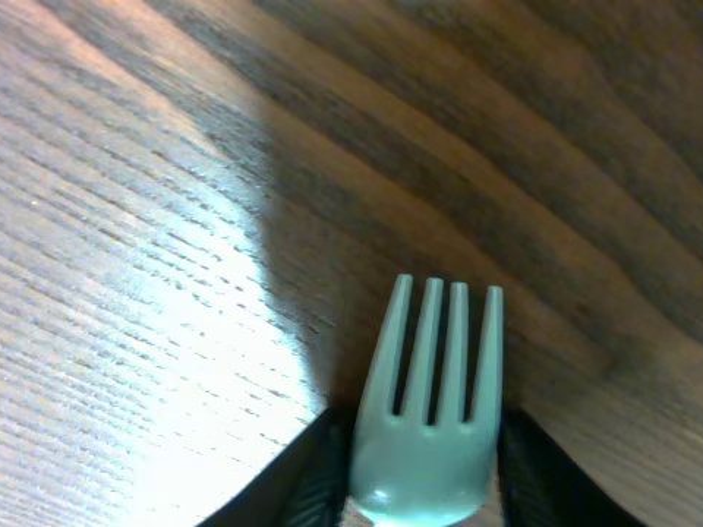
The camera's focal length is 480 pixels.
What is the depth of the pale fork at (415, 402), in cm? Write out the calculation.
Actual size: about 2.4 cm
Edge pixels: (363, 396), (499, 413)
Size in the image = sqrt((499 - 363)^2 + (413 - 396)^2) = 137 px
Depth = focal length * actual size / size in the image = 480 * 2.4 / 137 = 8.4 cm
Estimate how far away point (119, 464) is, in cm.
10.0
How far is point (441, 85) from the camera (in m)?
0.07
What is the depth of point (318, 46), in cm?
6.5
